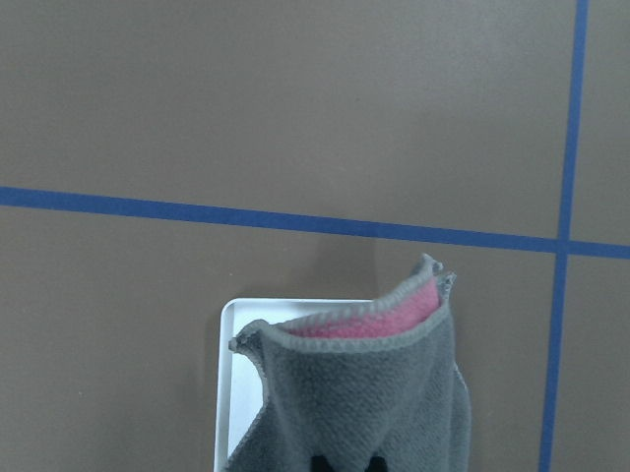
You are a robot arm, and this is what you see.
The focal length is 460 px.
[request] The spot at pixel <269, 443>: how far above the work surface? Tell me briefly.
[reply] Its height is 12.5cm.
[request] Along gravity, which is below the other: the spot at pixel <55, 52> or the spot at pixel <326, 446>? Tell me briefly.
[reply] It's the spot at pixel <55, 52>.
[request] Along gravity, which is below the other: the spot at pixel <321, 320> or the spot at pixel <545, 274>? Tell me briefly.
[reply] It's the spot at pixel <545, 274>.
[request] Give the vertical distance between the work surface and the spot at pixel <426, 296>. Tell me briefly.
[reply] It's 13.8cm up.
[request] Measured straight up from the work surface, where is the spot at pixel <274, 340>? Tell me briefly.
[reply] Its height is 14.5cm.
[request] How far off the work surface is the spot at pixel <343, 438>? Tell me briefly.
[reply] Its height is 15.7cm.
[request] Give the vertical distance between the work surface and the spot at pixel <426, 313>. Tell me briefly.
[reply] It's 14.5cm up.
